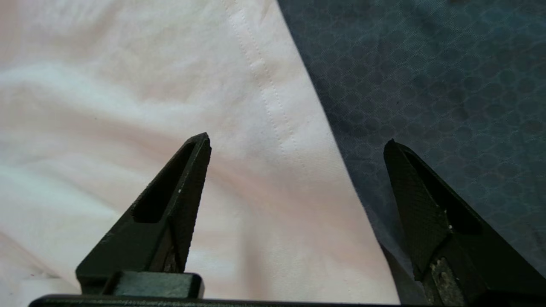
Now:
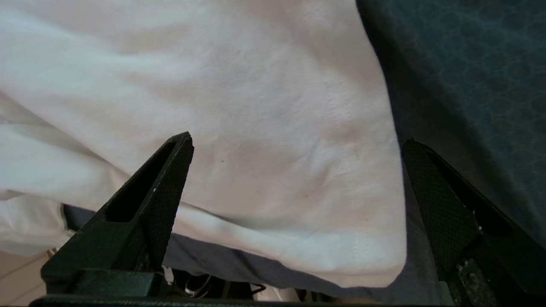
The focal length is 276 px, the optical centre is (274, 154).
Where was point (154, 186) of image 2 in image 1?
on the gripper
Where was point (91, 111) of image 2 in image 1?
hidden
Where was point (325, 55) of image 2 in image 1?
[344, 268]
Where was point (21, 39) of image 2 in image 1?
[63, 213]
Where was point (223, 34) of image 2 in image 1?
[254, 241]
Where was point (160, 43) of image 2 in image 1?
[196, 238]
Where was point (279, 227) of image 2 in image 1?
out of view
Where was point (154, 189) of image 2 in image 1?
on the gripper
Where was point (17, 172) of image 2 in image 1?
out of view
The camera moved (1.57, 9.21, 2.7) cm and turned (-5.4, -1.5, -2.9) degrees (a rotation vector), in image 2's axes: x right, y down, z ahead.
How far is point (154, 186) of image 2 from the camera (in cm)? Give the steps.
Same point in image 1: it moves with the camera, so can't triangulate
Depth: about 8.2 cm
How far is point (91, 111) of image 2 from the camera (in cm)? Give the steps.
Same point in image 1: hidden, so can't triangulate
Depth: about 17.9 cm
